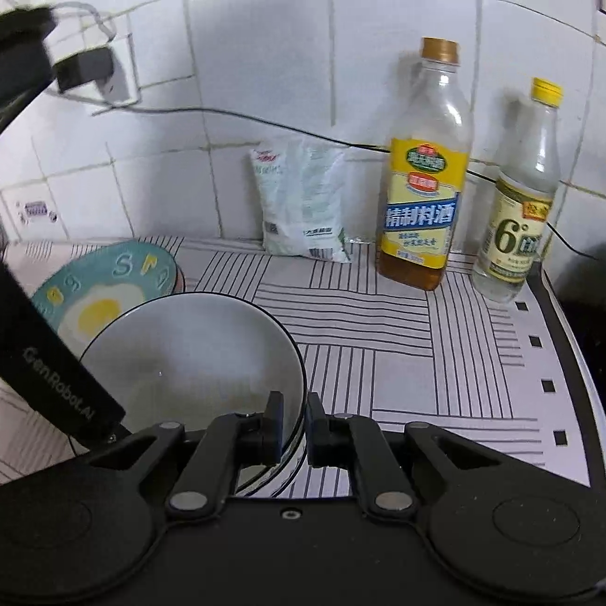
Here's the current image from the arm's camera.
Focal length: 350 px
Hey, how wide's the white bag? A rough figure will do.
3 inches.
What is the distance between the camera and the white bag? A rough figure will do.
13 inches.
